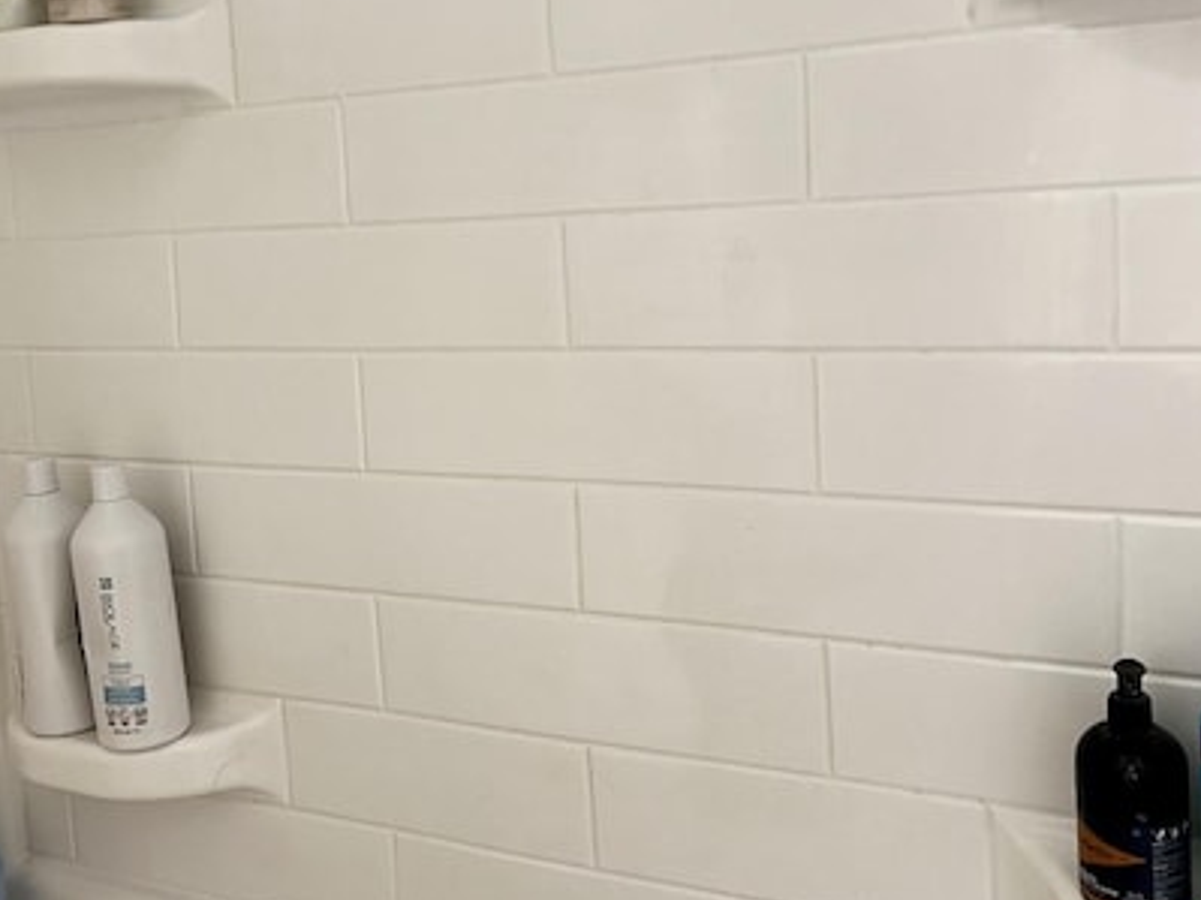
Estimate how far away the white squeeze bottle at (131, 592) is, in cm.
121.3
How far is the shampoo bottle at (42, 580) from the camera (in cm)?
125.8
